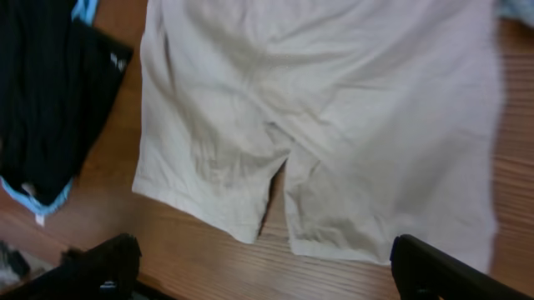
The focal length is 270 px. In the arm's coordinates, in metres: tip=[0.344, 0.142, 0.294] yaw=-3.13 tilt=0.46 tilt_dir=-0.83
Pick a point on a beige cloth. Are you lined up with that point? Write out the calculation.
Beige cloth: pixel (345, 87)
Spot straight below the gripper: (334, 155)
Error right in the image ≈ 0.013 m
Error up in the image ≈ 0.097 m
Image right, in the arm's axes = (cos(yaw), sin(yaw)) = (cos(-3.13), sin(-3.13)) = (-1.000, -0.012)
Image up, in the arm's axes = (-sin(yaw), cos(yaw)) = (0.012, -1.000)
Move = error right × image right + error up × image up = 0.013 × (-1.000, -0.012) + 0.097 × (0.012, -1.000) = (-0.012, -0.097) m
Target = tip + move = (0.344, 0.142) + (-0.012, -0.097) = (0.332, 0.045) m
Length of the move = √((-0.012)² + (-0.097)²) = 0.098 m
Lined up (within 0.02 m)? 0.098 ≥ 0.02, so no
